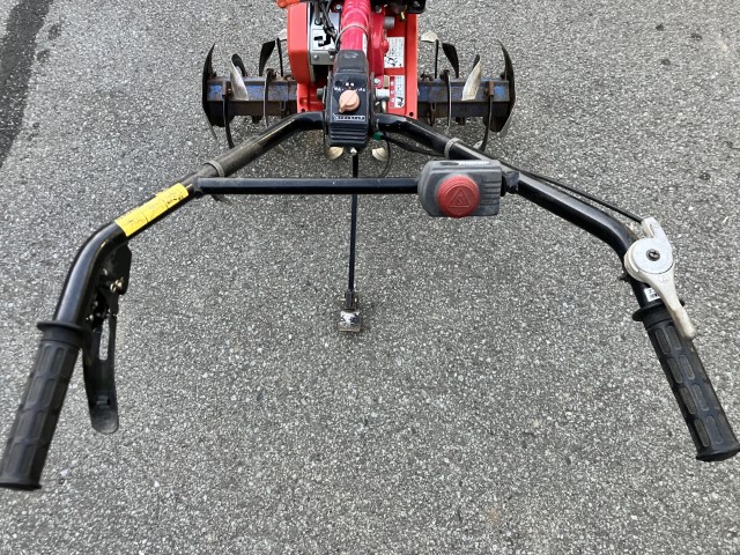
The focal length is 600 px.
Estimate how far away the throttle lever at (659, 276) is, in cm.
58.0
